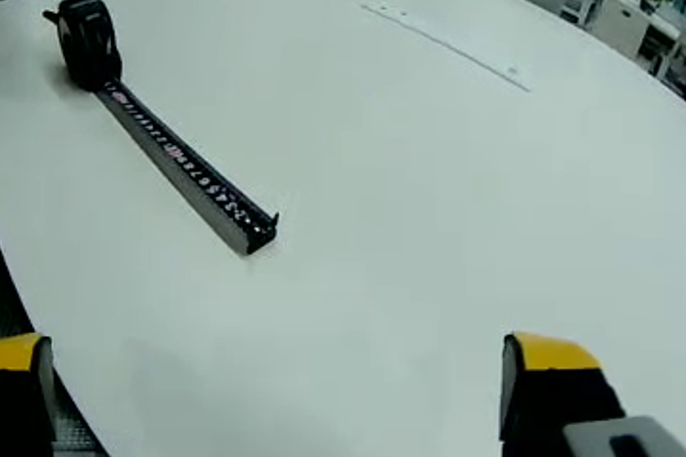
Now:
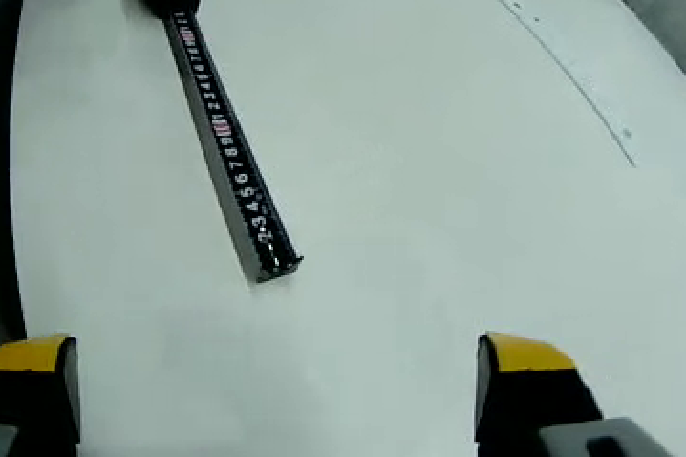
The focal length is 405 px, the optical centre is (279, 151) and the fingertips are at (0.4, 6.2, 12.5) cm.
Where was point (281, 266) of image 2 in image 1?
[263, 232]
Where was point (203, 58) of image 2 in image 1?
[139, 109]
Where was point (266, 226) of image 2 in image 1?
[238, 208]
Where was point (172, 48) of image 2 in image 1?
[110, 110]
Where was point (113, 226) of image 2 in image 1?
[105, 248]
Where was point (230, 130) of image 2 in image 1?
[181, 152]
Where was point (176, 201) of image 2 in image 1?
[154, 215]
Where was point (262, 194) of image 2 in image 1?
[226, 186]
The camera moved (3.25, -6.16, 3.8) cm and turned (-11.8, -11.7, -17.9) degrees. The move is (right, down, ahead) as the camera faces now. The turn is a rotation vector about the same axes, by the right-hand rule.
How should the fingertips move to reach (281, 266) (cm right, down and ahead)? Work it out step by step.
Same point in image 1: (263, 232)
Lens distortion: small
Without the rotation = (263, 232) rotated by (11.8, 11.7, 17.9) degrees = (334, 153)
Disparity in y = 153 - 266 = -113 px
Pixels from centre = 153 - 151 = 2 px
Depth = (focal length * move down - pixels from centre * move ahead) / disparity = (405 * (-6.16) - 2 * 3.8) / (-113) = (-2494.8 - 7.6) / (-113) = -2502.4 / (-113) = 22.1 cm
Right of the camera ~ 0.1 cm
Down from the camera ~ 6.5 cm
Offset = (right, down, depth) - fingertips = (0.1, 6.5, 22.1) - (0.4, 6.2, 12.5) = (-0.3, 0.3, 9.6) cm
Between the fingers? no
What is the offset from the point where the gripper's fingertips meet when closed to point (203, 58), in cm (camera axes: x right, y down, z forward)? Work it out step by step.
Same point in image 1: (139, 109)
Lens distortion: small
Without the rotation = (139, 109) rotated by (11.8, 11.7, 17.9) degrees = (253, -3)
Disparity in y = -3 - 58 = -61 px
Pixels from centre = -3 - 151 = -154 px
Depth = (focal length * move down - pixels from centre * move ahead) / disparity = (405 * (-6.16) - (-154) * 3.8) / (-61) = (-2494.8 - (-585.2)) / (-61) = -1909.6 / (-61) = 31.3 cm
Right of the camera ~ -6.1 cm
Down from the camera ~ -7.4 cm
Offset = (right, down, depth) - fingertips = (-6.1, -7.4, 31.3) - (0.4, 6.2, 12.5) = (-6.5, -13.6, 18.8) cm
Between the fingers? no
